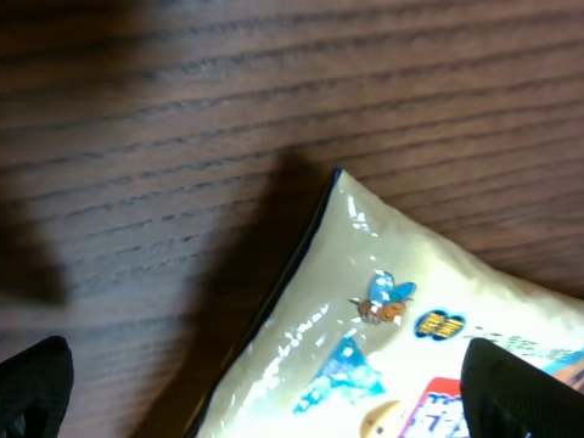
By how much, and which way, is the packet @ [344, 371] off to the side of the gripper?
[A] left 1.1 inches
[B] right 1.1 inches
B
How much approach distance remains between the fingertips and the packet @ [344, 371]?
[A] 0.3 inches
[B] 1.4 inches
[C] 0.7 inches
[D] 0.2 inches
C
